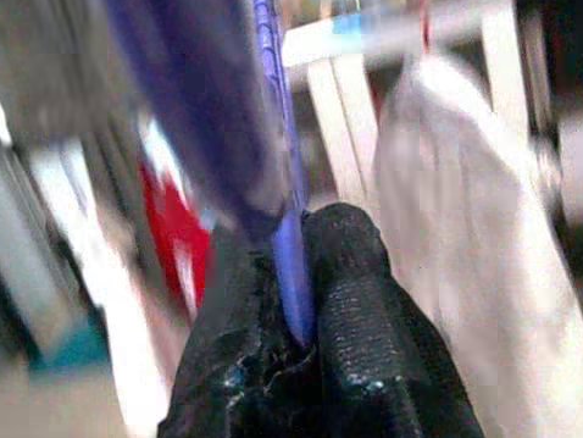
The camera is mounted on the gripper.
### What's the camera depth reading for point x=301, y=308 (millimetres)? Answer in JSON.
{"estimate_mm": 65}

### Which has the larger depth value, point x=244, y=287 or point x=575, y=67? Answer in JSON.
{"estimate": "point x=575, y=67"}

### What is the depth value of point x=357, y=294 (millimetres)? Answer in JSON.
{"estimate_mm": 67}

### How far is point x=301, y=330 from where the picture was taken (millimetres)? Answer in JSON.
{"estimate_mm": 64}

### In this picture, how far from the camera is point x=368, y=299 (millimetres)? Answer in JSON.
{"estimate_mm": 67}

### Estimate the true distance between point x=301, y=330 and point x=384, y=343. (in millimetres) Answer in JSON.
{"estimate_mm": 10}

